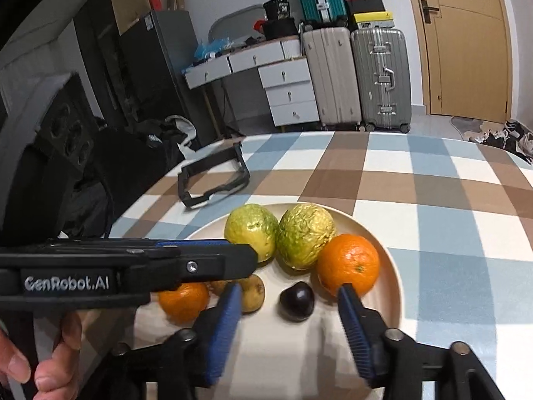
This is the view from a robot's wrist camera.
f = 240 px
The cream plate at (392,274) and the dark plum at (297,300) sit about 6.3 cm from each other.
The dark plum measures 2.4 cm across.
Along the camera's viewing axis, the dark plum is 14.5 cm out.
